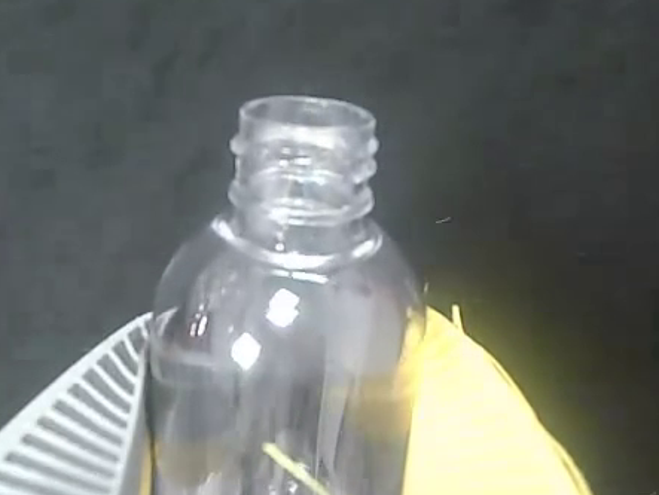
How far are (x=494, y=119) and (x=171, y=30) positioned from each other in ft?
0.379

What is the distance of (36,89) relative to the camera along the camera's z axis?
9.54 inches

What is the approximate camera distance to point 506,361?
0.716 feet

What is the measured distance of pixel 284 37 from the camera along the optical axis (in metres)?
0.230

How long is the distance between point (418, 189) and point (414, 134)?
0.018 meters

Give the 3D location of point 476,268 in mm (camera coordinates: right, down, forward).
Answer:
(48, 7, 222)

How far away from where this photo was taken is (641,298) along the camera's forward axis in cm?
21.6

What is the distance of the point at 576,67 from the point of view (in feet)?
0.713

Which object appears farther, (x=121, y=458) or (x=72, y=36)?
(x=72, y=36)

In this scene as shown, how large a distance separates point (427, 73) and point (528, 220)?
5.8 cm

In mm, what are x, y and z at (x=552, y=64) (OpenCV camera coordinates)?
(71, -58, 218)

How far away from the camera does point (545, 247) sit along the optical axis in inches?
8.61

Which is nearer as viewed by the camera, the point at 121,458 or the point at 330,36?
the point at 121,458

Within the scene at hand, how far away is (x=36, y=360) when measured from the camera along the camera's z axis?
243mm

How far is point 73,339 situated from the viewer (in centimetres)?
24.0

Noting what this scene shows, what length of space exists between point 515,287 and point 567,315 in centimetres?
1.8

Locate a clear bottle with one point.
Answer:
[280,376]
